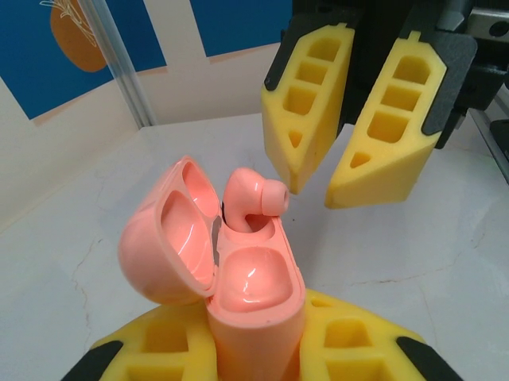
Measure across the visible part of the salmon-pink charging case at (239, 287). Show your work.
True size ~ 4.5 cm
Edge pixels: (149, 193), (297, 346)
Size in pixels = sqrt((297 - 149)**2 + (346 - 193)**2) = 213 px
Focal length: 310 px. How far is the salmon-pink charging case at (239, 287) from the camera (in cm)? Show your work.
Distance from the camera = focal length * true size / size in pixels = 310 * 4.5 / 213 = 6.5 cm
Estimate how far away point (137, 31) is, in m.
0.727
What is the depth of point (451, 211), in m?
0.312
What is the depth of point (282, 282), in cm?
6.8
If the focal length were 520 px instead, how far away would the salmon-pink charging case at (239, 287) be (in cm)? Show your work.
Distance from the camera = focal length * true size / size in pixels = 520 * 4.5 / 213 = 11.0 cm
